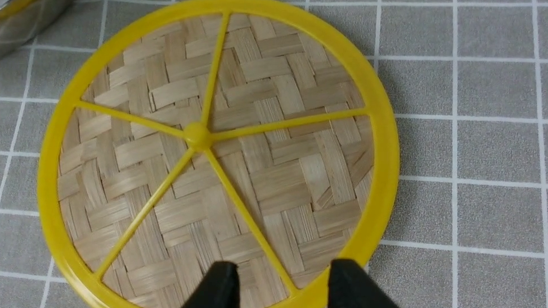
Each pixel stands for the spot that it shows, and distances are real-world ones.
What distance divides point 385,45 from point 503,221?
0.126m

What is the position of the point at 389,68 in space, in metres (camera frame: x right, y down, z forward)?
(0.072, -0.054, 0.322)

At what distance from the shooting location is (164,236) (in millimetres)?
284

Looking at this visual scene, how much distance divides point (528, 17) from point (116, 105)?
255mm

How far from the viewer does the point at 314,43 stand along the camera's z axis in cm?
32.1

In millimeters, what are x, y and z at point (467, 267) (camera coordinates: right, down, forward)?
(106, 62, 280)

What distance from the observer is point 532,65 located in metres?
0.302

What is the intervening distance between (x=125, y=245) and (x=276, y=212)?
88 millimetres

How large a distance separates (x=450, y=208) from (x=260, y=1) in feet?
0.583

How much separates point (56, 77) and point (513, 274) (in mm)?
315

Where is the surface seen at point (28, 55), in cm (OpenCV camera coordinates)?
(-17.6, -7.0, 36.6)

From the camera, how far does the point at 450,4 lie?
0.323 meters

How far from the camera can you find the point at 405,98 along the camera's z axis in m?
0.314

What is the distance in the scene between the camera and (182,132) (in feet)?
0.967

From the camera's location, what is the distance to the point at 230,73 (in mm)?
315

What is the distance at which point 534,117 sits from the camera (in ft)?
0.975

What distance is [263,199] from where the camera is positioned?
283mm

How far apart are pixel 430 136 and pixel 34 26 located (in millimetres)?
265
